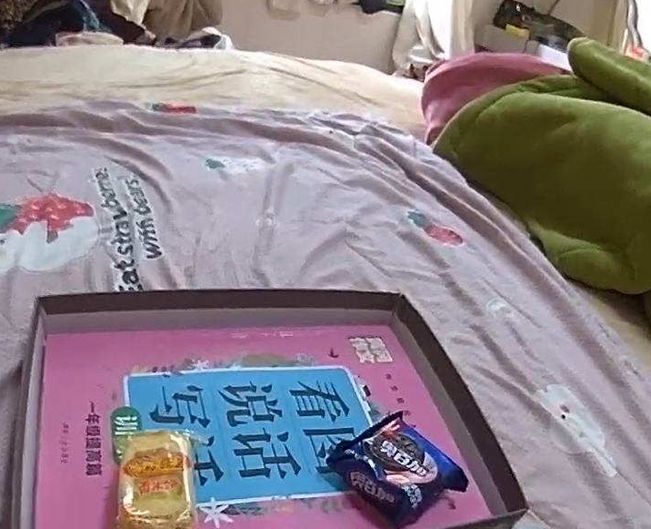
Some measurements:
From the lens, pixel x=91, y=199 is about 0.56 meters away.
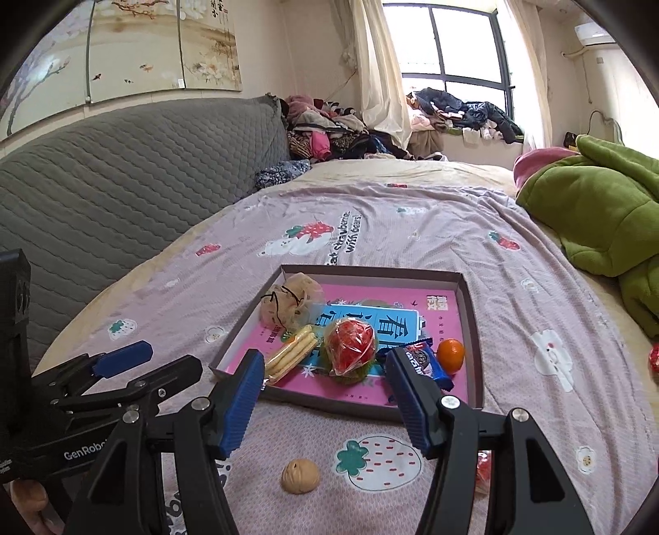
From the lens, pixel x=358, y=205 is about 0.69 meters away.
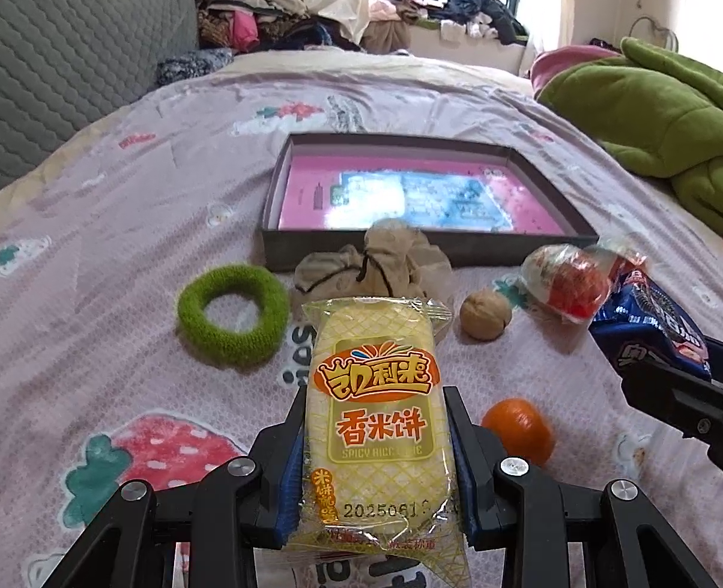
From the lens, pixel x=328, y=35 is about 1.70 meters away.
